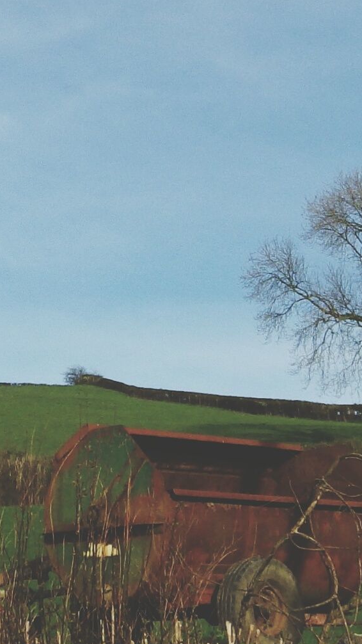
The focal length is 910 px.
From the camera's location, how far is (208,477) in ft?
33.7

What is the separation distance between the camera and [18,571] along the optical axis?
5242 millimetres

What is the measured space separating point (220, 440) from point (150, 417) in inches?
1176

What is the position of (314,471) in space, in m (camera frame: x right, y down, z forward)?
(1.48, 1.66, 10.18)

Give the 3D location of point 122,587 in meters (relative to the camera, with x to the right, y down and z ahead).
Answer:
(-0.32, 1.43, 4.92)

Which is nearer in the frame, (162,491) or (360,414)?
(162,491)

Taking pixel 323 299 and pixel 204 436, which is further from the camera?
pixel 323 299

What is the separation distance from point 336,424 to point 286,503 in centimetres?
3285

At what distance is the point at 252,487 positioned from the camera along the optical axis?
1046 centimetres

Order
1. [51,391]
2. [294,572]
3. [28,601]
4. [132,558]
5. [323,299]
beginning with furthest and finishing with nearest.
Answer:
[51,391] → [323,299] → [294,572] → [132,558] → [28,601]

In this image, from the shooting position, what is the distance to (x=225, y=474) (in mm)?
10386

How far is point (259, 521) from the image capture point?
28.8ft

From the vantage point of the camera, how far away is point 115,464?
26.9 feet

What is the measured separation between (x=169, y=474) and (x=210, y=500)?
1507 millimetres

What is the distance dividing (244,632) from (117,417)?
32.6 meters

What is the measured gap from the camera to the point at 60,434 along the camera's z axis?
33730 millimetres

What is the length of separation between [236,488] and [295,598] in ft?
7.51

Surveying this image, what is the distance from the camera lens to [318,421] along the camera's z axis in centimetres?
4218

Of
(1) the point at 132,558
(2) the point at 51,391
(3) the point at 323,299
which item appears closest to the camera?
(1) the point at 132,558

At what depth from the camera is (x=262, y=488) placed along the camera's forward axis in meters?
10.4

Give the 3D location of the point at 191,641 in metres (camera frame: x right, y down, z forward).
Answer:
(0.06, 1.85, 5.31)

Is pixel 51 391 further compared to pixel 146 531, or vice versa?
pixel 51 391

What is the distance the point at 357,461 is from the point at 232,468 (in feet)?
4.61
